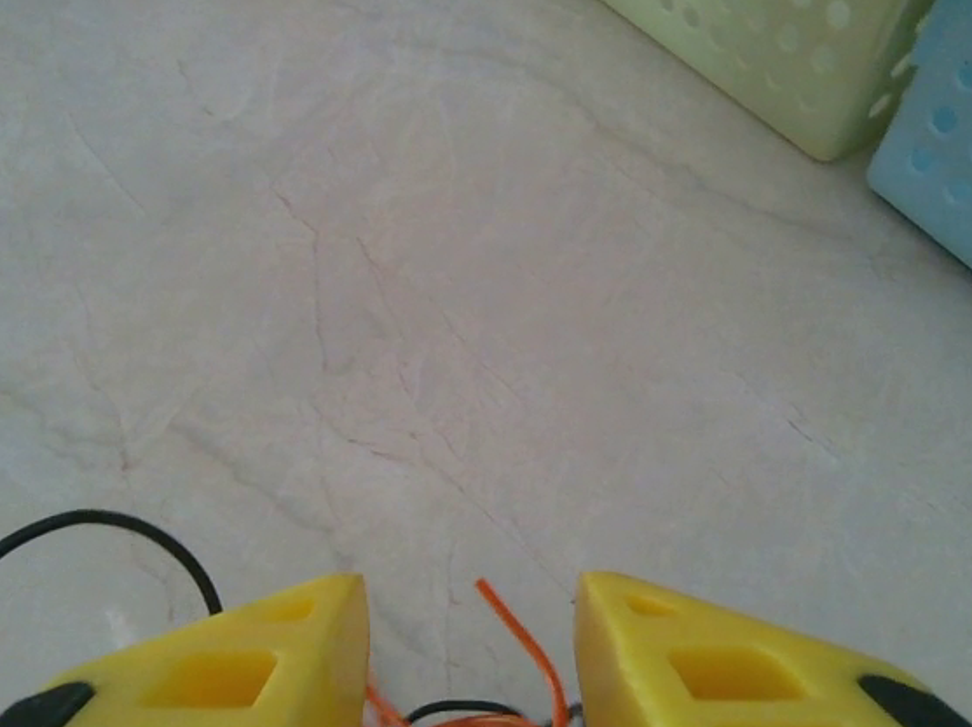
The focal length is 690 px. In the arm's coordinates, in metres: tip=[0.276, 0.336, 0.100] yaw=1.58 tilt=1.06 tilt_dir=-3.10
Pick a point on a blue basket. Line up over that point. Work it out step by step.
Blue basket: at (950, 161)
Spot straight below the gripper: (491, 698)
Error right in the image ≈ 0.137 m
Error up in the image ≈ 0.132 m
Image right, in the arm's axes = (cos(yaw), sin(yaw)) = (cos(1.58), sin(1.58)) = (-0.009, 1.000)
Image up, in the arm's axes = (-sin(yaw), cos(yaw)) = (-1.000, -0.009)
Move = error right * image right + error up * image up = 0.137 * (-0.009, 1.000) + 0.132 * (-1.000, -0.009) = (-0.133, 0.136) m
Goal = tip + move = (0.276, 0.336) + (-0.133, 0.136) = (0.143, 0.472) m
Length of the move = sqrt((-0.133)^2 + 0.136^2) = 0.190 m
Lined up to begin with (within 0.02 m)? 0.190 >= 0.02, so no
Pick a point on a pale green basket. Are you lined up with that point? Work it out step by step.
Pale green basket: at (800, 21)
Spot straight below the gripper: (491, 698)
Error right in the image ≈ 0.105 m
Error up in the image ≈ 0.183 m
Image right, in the arm's axes = (cos(yaw), sin(yaw)) = (cos(1.58), sin(1.58)) = (-0.009, 1.000)
Image up, in the arm's axes = (-sin(yaw), cos(yaw)) = (-1.000, -0.009)
Move = error right * image right + error up * image up = 0.105 * (-0.009, 1.000) + 0.183 * (-1.000, -0.009) = (-0.184, 0.103) m
Goal = tip + move = (0.276, 0.336) + (-0.184, 0.103) = (0.092, 0.439) m
Length of the move = sqrt((-0.184)^2 + 0.103^2) = 0.211 m
Lined up (within 0.02 m)? 0.211 >= 0.02, so no
